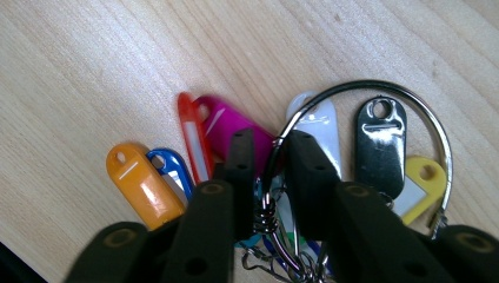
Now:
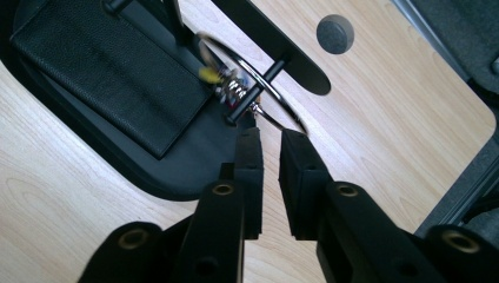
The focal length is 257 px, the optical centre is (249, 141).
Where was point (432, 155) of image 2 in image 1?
out of view
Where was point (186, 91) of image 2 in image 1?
out of view
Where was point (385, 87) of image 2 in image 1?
out of view
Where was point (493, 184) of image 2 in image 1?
out of view
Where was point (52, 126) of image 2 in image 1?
out of view
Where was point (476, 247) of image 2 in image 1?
on the gripper
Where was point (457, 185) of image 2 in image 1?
out of view
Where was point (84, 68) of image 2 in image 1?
out of view
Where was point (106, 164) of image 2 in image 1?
out of view
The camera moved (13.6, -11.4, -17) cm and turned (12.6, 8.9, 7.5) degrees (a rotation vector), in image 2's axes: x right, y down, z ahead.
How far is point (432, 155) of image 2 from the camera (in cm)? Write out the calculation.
Same point in image 1: out of view, so can't triangulate
Estimated depth ≈ 33.5 cm
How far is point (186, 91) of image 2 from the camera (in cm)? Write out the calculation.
Same point in image 1: out of view, so can't triangulate
Estimated depth ≈ 29.0 cm
